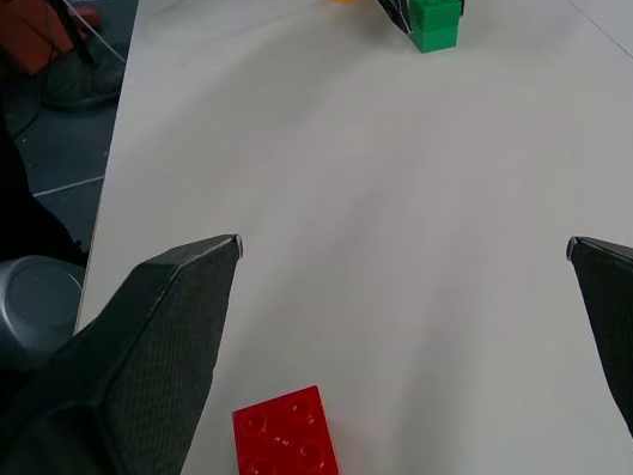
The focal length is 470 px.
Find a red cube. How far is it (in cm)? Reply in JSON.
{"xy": [285, 457], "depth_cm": 15.2}
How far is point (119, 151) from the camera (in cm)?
31.8
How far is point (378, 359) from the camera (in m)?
0.209
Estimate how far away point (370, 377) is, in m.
0.204
